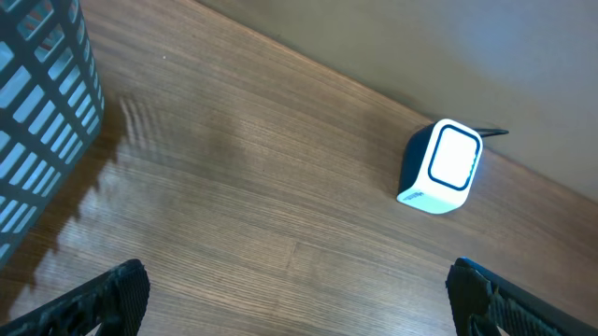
Of the two, the spot at pixel (497, 239) and the spot at pixel (404, 58), which is closest to the camera?
The spot at pixel (404, 58), it seems.
Could you estimate how far the spot at pixel (212, 47) is from the camera?
Approximately 44.4 cm.
What distance is the spot at pixel (562, 94) from the camera at?
Close to 41.7 cm.
So how far away from us is the spot at pixel (396, 19) in this picture?
Close to 39.2 cm.
Where along the depth axis is the spot at pixel (583, 231), counting from the camera?
Looks like 59.1 cm.
In this image, is the spot at pixel (245, 252) over 20 cm away from the camera? Answer yes or no.
Yes
